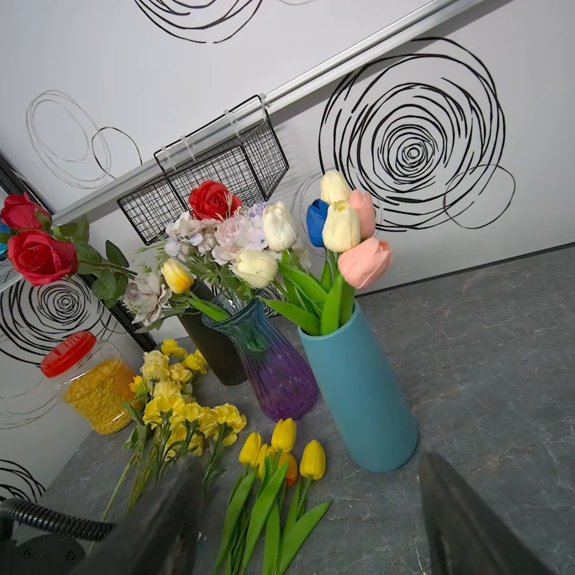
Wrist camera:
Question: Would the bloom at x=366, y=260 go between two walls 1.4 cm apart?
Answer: Nope

